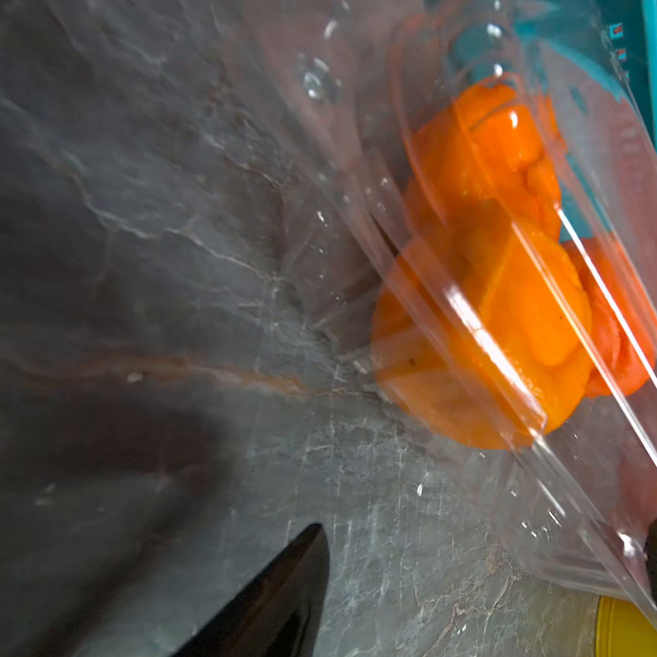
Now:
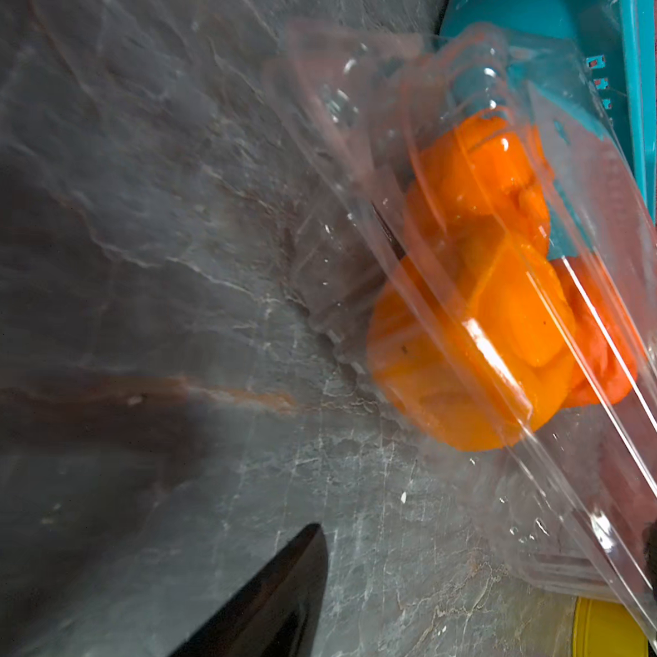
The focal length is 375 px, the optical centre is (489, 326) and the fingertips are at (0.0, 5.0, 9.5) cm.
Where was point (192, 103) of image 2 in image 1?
[191, 69]
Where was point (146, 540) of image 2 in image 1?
[148, 525]
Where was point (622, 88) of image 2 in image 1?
[642, 52]
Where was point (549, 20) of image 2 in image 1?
out of view
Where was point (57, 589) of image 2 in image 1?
[53, 575]
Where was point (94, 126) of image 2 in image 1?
[87, 86]
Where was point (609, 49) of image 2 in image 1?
[628, 10]
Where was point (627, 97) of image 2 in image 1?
[646, 64]
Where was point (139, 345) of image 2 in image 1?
[139, 320]
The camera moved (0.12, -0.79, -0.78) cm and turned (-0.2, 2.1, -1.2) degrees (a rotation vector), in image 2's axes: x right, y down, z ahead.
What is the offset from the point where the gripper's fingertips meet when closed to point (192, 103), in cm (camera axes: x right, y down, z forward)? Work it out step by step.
Match in image 1: (191, 69)
Lens distortion: small
With the camera's turn undone = (191, 69) rotated by (0.2, -2.1, 1.2) degrees = (173, 53)
Shift in y = 53 - 103 = -50 px
Pixels from centre = 53 - 326 = -273 px
Depth = (focal length * move down - pixels from centre * move ahead) / shift = (375 * (-0.79) - (-273) * (-0.78)) / (-50) = (-296.25 - 212.94) / (-50) = -509.19 / (-50) = 10.2 cm
Right of the camera ≈ -8.1 cm
Down from the camera ≈ -5.7 cm
From the fingertips = (right, down, depth) - fingertips = (-8.1, -5.7, 10.2) - (0.0, 5.0, 9.5) = (-8.1, -10.7, 0.7) cm
Would the fingertips close on that exact spot? no
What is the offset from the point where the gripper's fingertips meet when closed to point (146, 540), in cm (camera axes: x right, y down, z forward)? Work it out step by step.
Match in image 1: (148, 525)
Lens distortion: small
With the camera's turn undone = (148, 525) rotated by (0.2, -2.1, 1.2) degrees = (118, 523)
Shift in x = 118 - 146 = -28 px
Pixels from centre = 118 - 489 = -371 px
Depth = (focal length * move right - pixels from centre * move ahead) / shift = (375 * 0.12 - (-371) * (-0.78)) / (-28) = (45 - 289.38) / (-28) = -244.38 / (-28) = 8.7 cm
Right of the camera ≈ -8.0 cm
Down from the camera ≈ 4.7 cm
From the fingertips = (right, down, depth) - fingertips = (-8.0, 4.7, 8.7) - (0.0, 5.0, 9.5) = (-8.0, -0.3, -0.8) cm
Would the fingertips close on that exact spot? no
